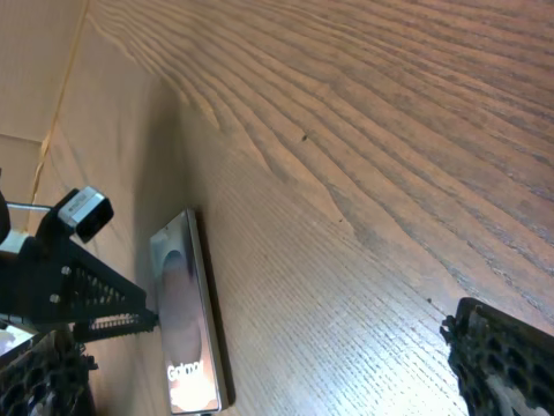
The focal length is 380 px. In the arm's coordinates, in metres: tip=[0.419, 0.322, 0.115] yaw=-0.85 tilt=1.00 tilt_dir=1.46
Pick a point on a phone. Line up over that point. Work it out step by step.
Phone: at (196, 385)
Going straight down, the gripper lands at: (435, 324)
Error right in the picture ≈ -0.184 m
Error up in the picture ≈ -0.054 m
Picture right, in the arm's axes = (cos(yaw), sin(yaw)) = (cos(-0.85), sin(-0.85)) = (0.660, -0.751)
Picture up, in the arm's axes = (-sin(yaw), cos(yaw)) = (0.751, 0.660)
Move = error right × picture right + error up × picture up = -0.184 × (0.660, -0.751) + (-0.054) × (0.751, 0.660) = (-0.162, 0.103) m
Target = tip + move = (0.419, 0.322) + (-0.162, 0.103) = (0.257, 0.425) m
Distance to move = √((-0.162)² + 0.103²) = 0.192 m
Lined up already (within 0.02 m)? 0.192 ≥ 0.02, so no
